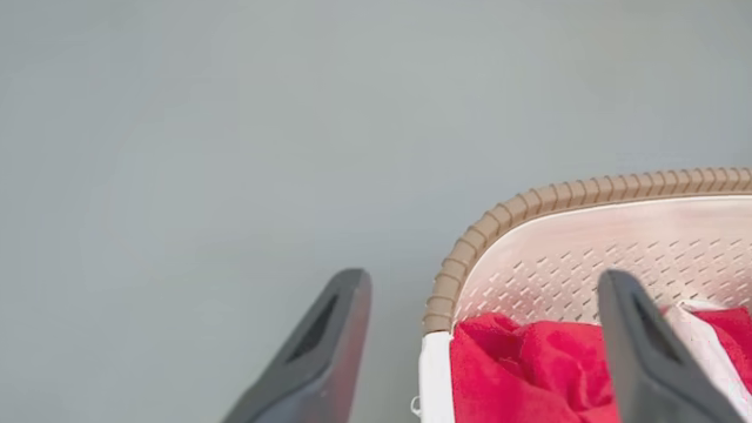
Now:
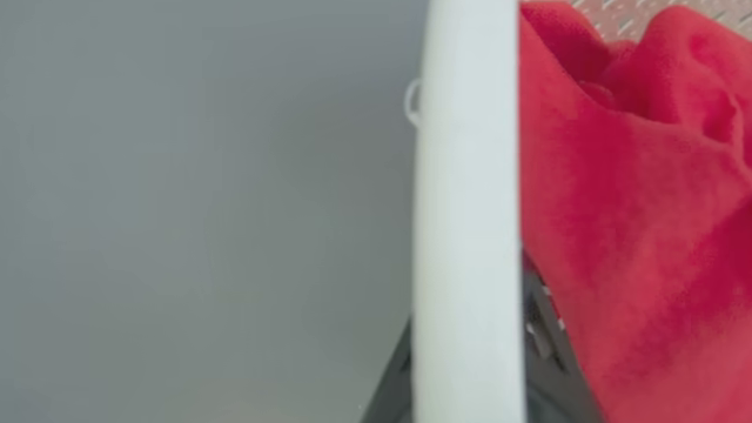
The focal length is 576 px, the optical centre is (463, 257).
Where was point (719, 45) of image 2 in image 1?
moved
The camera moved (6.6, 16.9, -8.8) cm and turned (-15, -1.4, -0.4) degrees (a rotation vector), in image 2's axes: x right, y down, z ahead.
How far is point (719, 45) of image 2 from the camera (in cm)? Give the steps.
Match in image 1: it moved, so can't triangulate
Estimated depth ≈ 13.8 cm
